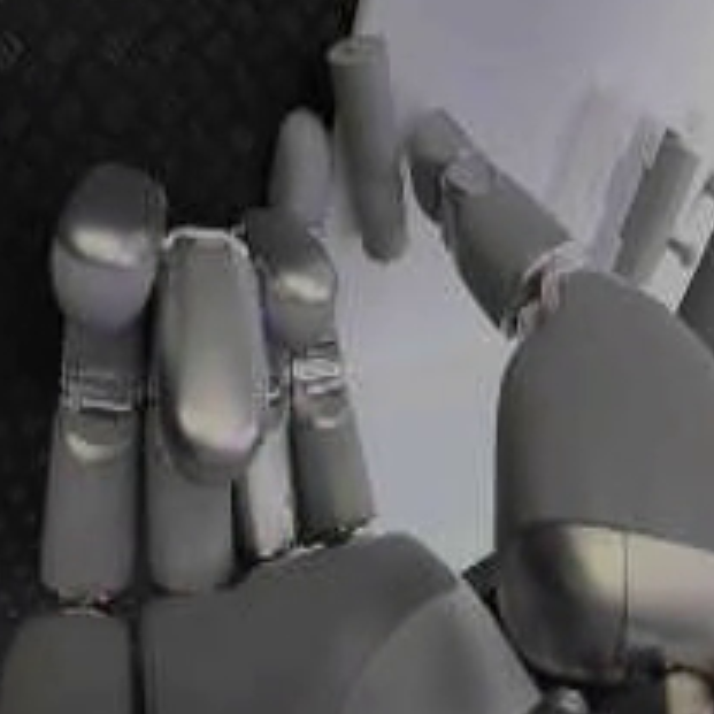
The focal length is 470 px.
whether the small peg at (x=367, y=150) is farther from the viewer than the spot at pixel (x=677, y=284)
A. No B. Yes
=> A
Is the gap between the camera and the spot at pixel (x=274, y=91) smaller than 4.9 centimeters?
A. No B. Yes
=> A
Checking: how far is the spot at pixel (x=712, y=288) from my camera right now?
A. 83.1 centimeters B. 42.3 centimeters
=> B
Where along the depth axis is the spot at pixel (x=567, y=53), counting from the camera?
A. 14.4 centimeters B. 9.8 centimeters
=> A
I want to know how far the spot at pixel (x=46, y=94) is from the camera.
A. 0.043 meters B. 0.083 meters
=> B
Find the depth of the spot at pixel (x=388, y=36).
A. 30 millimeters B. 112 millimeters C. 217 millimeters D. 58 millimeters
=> B
